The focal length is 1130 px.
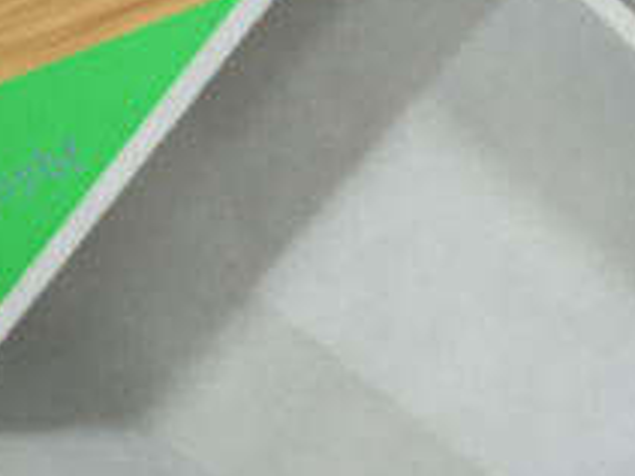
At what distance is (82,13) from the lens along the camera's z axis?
285 mm

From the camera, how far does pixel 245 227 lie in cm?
29.4

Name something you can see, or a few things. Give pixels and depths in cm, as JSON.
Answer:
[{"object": "bin", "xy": [431, 323], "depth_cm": 30.0}]

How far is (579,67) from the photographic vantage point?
0.280 m

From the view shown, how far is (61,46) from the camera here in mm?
287
